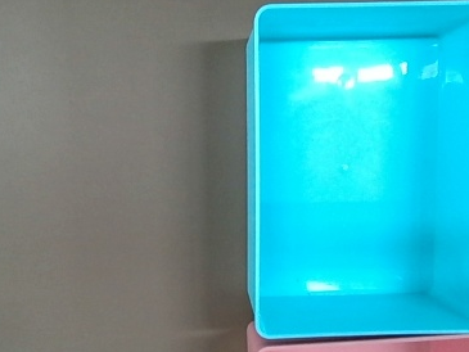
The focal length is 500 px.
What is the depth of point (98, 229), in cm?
58.3
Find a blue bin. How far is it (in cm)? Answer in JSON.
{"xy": [379, 99], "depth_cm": 56.6}
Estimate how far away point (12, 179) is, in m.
0.578
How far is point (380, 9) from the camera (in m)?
0.463
